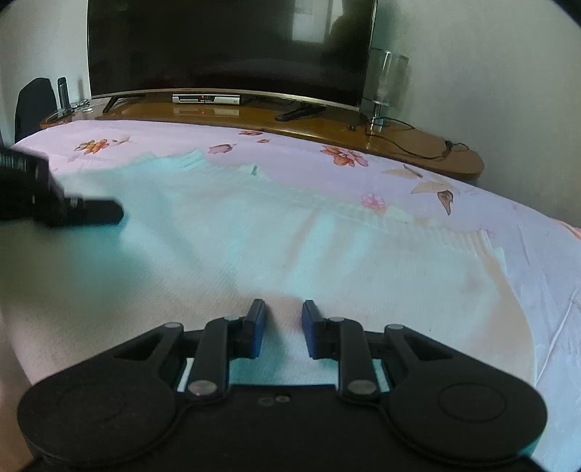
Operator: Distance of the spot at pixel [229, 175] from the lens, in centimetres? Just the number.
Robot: 27.6
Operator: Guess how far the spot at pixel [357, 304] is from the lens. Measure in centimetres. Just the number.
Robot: 16.8
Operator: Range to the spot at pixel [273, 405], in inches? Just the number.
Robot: 2.1
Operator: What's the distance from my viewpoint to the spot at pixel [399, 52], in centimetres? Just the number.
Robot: 73.4
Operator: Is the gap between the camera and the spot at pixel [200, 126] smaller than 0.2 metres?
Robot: No.
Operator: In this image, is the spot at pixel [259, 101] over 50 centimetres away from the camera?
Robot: Yes.
